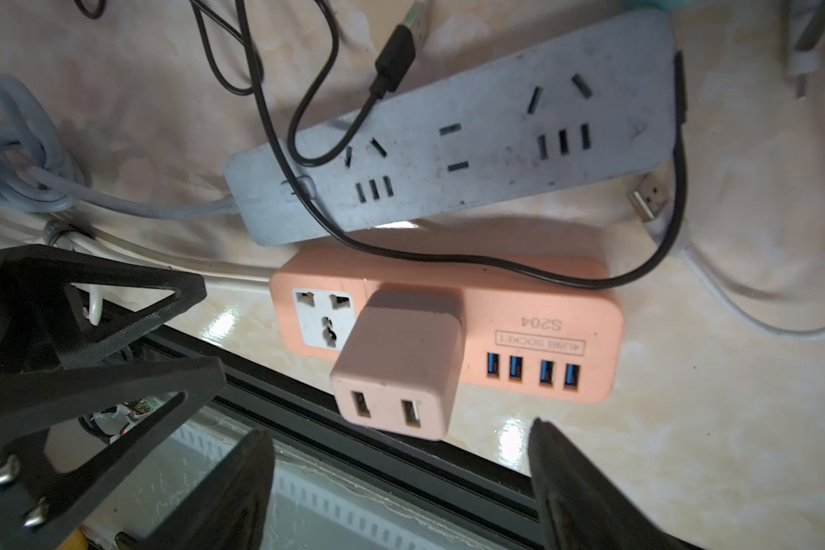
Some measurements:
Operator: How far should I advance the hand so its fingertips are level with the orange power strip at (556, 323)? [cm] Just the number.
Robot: 4.8
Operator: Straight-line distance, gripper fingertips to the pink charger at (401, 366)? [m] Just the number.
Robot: 0.024
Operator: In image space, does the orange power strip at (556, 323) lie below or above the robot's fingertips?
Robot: above
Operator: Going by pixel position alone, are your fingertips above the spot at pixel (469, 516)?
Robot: yes
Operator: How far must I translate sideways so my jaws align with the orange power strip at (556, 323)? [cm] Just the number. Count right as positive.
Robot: +6.1
